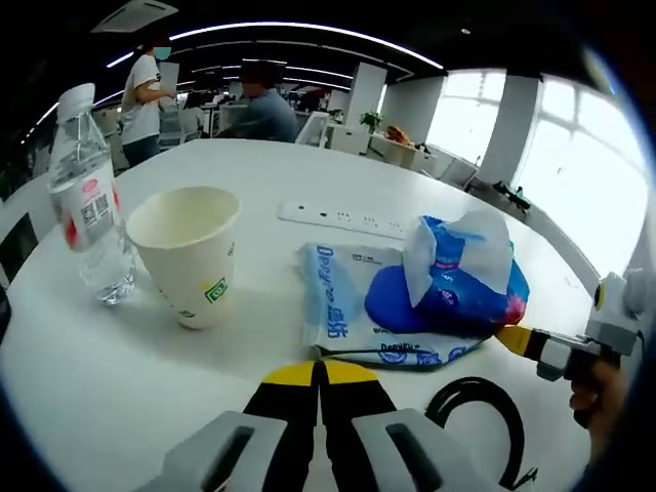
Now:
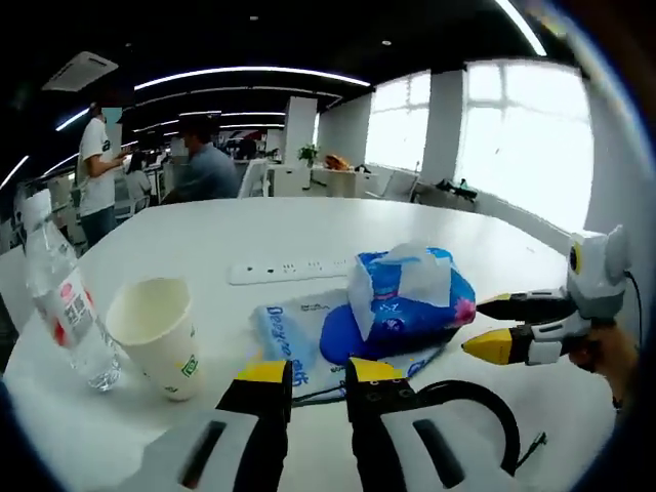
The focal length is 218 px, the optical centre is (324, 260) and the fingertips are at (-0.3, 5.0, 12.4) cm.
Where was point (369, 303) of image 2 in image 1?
[428, 267]
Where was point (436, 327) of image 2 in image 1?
[484, 317]
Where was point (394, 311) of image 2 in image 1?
[450, 283]
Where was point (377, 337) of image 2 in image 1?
[429, 306]
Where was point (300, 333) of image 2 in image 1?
[347, 282]
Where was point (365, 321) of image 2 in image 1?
[418, 286]
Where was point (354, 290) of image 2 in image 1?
[412, 252]
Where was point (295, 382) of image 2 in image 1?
[333, 334]
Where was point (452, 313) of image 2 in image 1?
[504, 306]
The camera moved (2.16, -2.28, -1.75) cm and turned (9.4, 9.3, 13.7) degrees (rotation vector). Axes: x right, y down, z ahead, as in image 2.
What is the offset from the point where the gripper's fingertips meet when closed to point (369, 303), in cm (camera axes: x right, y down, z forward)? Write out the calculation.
Match in image 1: (428, 267)
Lens distortion: too large to triangulate
Depth by eye ≈ 19.3 cm
Right of the camera = (x − centre x) × depth / focal length = (369 − 324) × 19.3 / 218 = 4.0 cm
Down from the camera = (y − centre y) × depth / focal length = (303 − 260) × 19.3 / 218 = 3.8 cm
From the fingertips = (right, down, depth) − fingertips = (4.0, 3.8, 19.3) − (-0.3, 5.0, 12.4) = (4.3, -1.2, 6.9) cm
Would the fingertips close on that exact spot? no
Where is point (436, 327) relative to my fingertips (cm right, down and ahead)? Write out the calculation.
Match in image 1: (484, 317)
Lens distortion: too large to triangulate
Depth by eye ≈ 18.0 cm
Right of the camera ≈ 10.6 cm
Down from the camera ≈ 6.3 cm
From the fingertips = (right, down, depth) − fingertips = (10.6, 6.3, 18.0) − (-0.3, 5.0, 12.4) = (10.9, 1.3, 5.6) cm
Would the fingertips close on that exact spot? no
